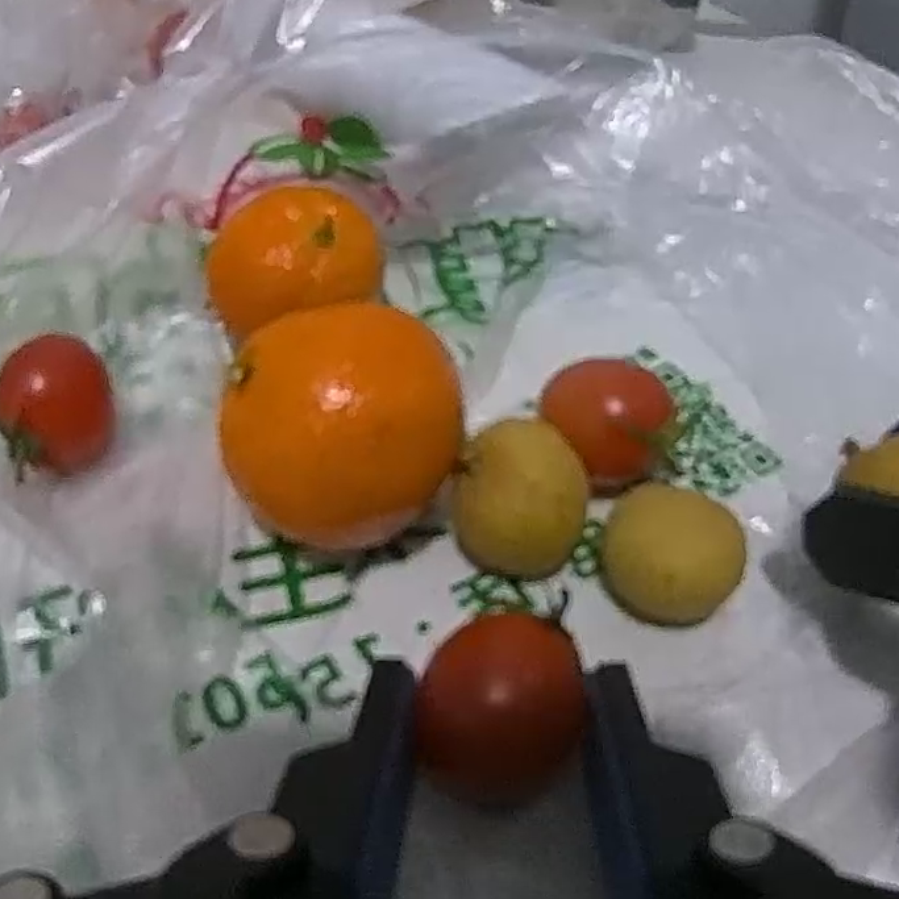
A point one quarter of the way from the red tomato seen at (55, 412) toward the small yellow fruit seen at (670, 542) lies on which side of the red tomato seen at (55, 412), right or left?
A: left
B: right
B: right
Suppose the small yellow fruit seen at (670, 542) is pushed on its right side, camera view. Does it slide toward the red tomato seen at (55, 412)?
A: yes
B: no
A: yes
